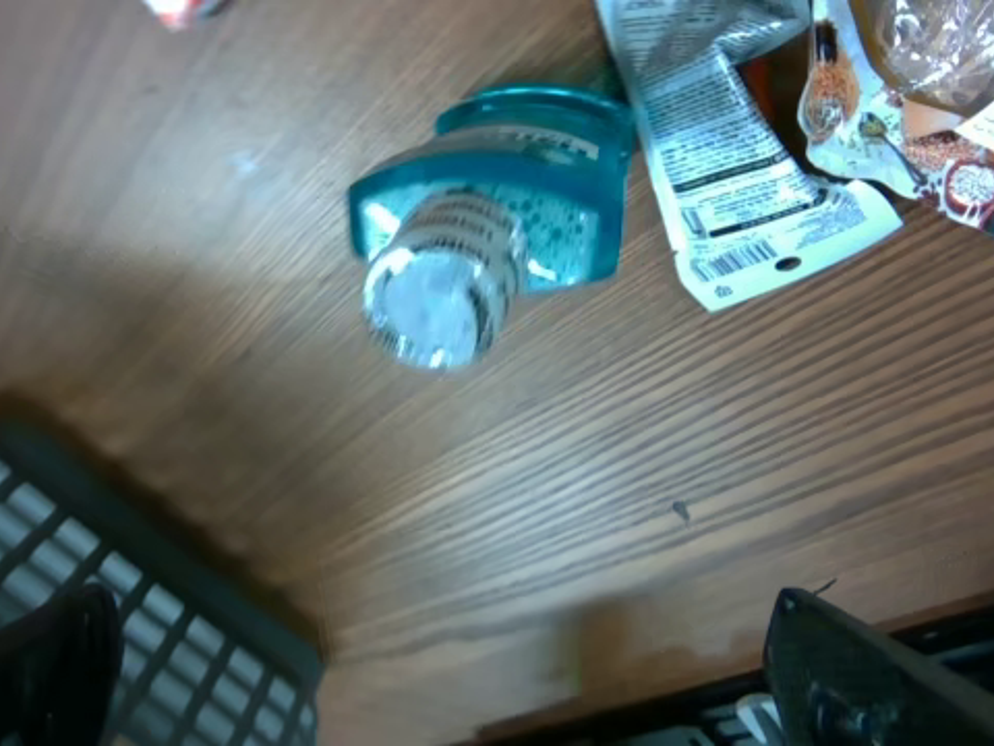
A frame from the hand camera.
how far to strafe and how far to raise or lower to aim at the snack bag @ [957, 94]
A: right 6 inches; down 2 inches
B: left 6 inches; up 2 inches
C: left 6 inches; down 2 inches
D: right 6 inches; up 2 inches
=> D: right 6 inches; up 2 inches
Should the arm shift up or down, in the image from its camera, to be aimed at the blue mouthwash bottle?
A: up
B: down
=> A: up
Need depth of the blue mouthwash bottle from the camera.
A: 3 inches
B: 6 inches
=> B: 6 inches
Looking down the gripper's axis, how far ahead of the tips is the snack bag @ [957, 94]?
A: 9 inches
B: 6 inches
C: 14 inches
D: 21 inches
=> B: 6 inches
